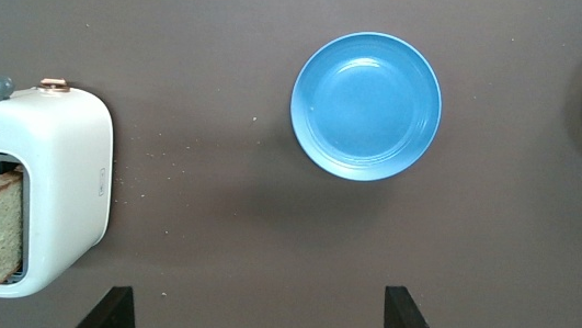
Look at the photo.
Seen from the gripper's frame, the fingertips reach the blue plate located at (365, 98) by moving 116 mm right, 73 mm up and 423 mm forward.
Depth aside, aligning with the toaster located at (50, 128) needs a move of 242 mm left and 41 mm up.
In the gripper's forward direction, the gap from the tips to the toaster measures 289 mm.
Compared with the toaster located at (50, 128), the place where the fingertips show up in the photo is lower.
